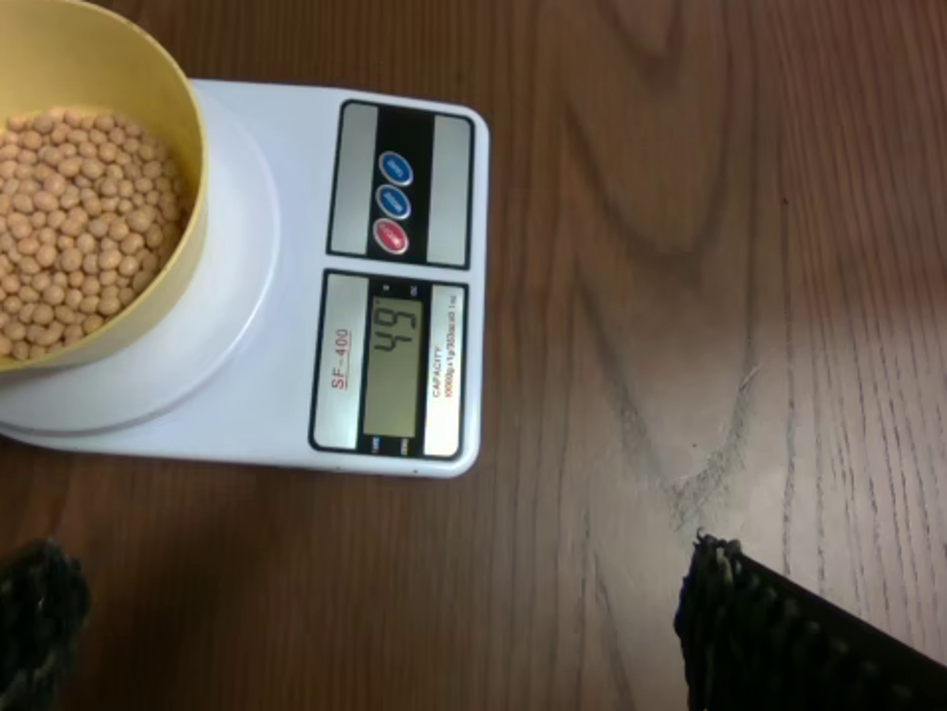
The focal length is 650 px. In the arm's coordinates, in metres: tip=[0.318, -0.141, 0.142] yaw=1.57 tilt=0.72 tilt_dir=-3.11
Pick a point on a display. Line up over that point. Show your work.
Display: pixel (394, 368)
Going straight down, the gripper lands at: (393, 550)
Gap right in the image: about 0.000 m
Gap up in the image: about 0.065 m
Image right, in the arm's axes = (cos(yaw), sin(yaw)) = (cos(1.57), sin(1.57)) = (0.001, 1.000)
Image up, in the arm's axes = (-sin(yaw), cos(yaw)) = (-1.000, 0.001)
Move = gap right * image right + gap up * image up = 0.000 * (0.001, 1.000) + 0.065 * (-1.000, 0.001) = (-0.065, 0.000) m
New position = tip + move = (0.318, -0.141) + (-0.065, 0.000) = (0.253, -0.141) m
Distance to move = sqrt((-0.065)^2 + 0.000^2) = 0.065 m
Already lined up (within 0.02 m)? 0.065 >= 0.02, so no
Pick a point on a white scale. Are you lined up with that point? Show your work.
White scale: pixel (306, 366)
Going straight down, the gripper lands at: (393, 550)
Gap right in the image: about -0.032 m
Gap up in the image: about 0.065 m
Image right, in the arm's axes = (cos(yaw), sin(yaw)) = (cos(1.57), sin(1.57)) = (0.001, 1.000)
Image up, in the arm's axes = (-sin(yaw), cos(yaw)) = (-1.000, 0.001)
Move = gap right * image right + gap up * image up = -0.032 * (0.001, 1.000) + 0.065 * (-1.000, 0.001) = (-0.065, -0.032) m
New position = tip + move = (0.318, -0.141) + (-0.065, -0.032) = (0.253, -0.173) m
Distance to move = sqrt((-0.065)^2 + (-0.032)^2) = 0.072 m
Lined up (within 0.02 m)? 0.072 >= 0.02, so no
